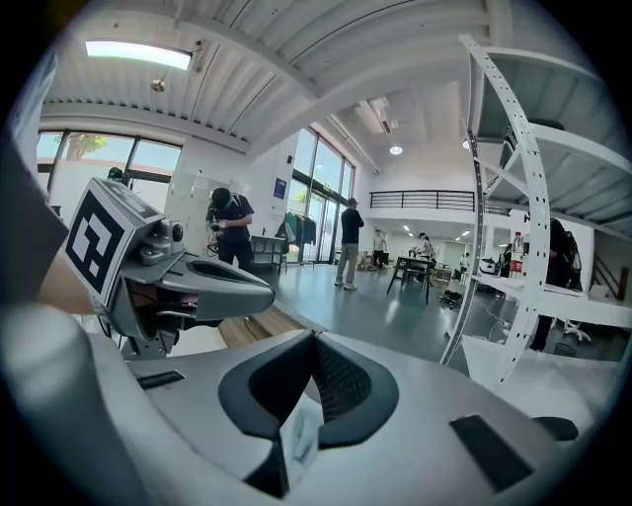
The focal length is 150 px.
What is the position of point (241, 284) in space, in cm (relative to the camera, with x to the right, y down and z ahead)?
(-6.8, 2.9, 12.8)

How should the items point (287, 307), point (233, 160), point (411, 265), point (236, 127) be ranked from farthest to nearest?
point (411, 265), point (233, 160), point (236, 127), point (287, 307)

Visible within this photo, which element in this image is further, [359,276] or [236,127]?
[359,276]

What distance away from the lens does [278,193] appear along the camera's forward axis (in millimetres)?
3322

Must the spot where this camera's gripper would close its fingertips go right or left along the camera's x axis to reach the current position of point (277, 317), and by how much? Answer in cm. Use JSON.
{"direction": "left", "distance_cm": 40.0}

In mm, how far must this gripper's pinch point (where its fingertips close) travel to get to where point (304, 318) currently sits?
1520

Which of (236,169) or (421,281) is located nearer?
(236,169)

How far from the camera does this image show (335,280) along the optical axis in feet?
10.59

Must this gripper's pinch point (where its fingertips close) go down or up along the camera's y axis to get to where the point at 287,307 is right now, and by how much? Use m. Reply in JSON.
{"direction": "down", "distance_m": 0.593}

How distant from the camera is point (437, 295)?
2657 mm

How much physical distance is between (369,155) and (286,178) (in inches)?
158.01

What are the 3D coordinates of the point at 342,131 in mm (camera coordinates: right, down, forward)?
(884, -3955, 4085)

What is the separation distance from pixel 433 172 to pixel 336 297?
5.98 meters

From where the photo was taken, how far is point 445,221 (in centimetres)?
432.4

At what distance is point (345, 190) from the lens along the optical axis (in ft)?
18.52

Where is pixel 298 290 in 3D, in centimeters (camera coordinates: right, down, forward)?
(-26.3, 59.9, 233.4)

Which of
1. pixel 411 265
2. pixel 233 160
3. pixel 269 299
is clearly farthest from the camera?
pixel 411 265

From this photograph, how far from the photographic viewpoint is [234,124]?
6.245 feet

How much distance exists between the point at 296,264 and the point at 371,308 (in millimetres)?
2842

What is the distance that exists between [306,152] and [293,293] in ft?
13.32

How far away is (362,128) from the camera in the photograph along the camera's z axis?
164.56 inches

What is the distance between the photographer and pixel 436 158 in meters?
4.16

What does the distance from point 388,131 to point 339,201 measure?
2916 mm

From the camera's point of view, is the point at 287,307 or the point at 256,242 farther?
the point at 256,242

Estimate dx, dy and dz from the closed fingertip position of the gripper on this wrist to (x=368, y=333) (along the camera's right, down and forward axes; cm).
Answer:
(52.2, 72.5, 118.3)

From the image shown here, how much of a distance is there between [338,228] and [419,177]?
151.61 inches

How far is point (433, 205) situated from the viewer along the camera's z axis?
4.64 m
